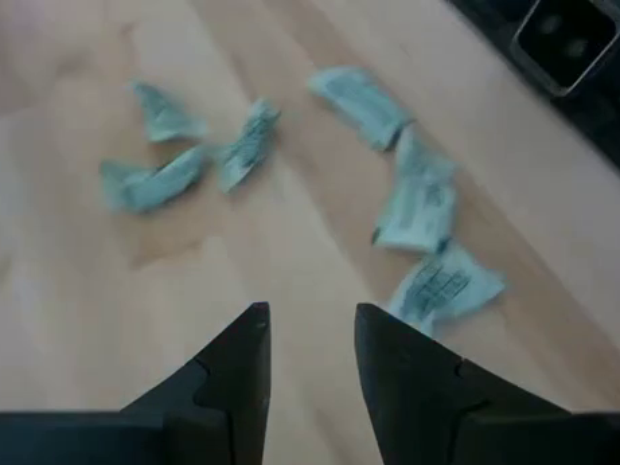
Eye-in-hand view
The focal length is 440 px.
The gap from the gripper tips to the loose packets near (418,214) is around 0.107 meters.
